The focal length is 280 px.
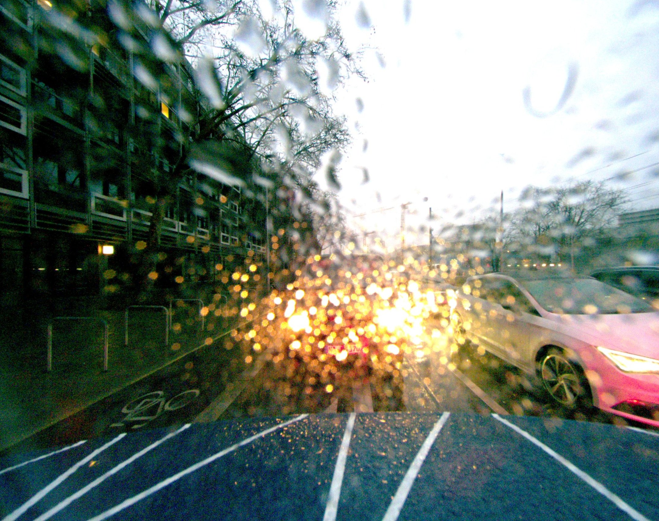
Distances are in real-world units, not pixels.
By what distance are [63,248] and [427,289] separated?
23107mm

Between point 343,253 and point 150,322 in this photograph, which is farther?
point 343,253

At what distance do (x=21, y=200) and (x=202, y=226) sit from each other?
1667cm

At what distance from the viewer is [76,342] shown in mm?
7053

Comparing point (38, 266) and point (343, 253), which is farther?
point (343, 253)

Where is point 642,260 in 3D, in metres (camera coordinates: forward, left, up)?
(35.31, -44.71, -0.04)

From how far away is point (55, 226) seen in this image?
1324cm

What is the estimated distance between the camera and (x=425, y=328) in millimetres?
9248

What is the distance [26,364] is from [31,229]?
991 cm

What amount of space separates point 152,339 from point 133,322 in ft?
9.05

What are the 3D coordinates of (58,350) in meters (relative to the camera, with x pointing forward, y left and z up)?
(6.48, 5.81, -1.97)

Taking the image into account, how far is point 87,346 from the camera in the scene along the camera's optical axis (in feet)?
22.0

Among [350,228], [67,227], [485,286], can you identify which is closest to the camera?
[485,286]

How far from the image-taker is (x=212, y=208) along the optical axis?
27994 millimetres

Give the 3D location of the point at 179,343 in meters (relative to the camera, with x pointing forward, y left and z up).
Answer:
(6.89, 3.53, -2.02)

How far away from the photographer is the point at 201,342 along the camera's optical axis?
279 inches

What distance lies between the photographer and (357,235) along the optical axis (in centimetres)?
6327

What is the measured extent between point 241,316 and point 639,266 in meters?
54.2

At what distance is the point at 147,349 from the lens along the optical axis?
648 cm

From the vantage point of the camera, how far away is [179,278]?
24.6 m

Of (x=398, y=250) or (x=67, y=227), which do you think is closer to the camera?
(x=67, y=227)

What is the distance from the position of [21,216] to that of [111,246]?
24.0ft

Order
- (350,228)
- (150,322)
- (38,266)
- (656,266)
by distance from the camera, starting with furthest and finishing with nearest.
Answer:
(350,228) → (656,266) → (38,266) → (150,322)
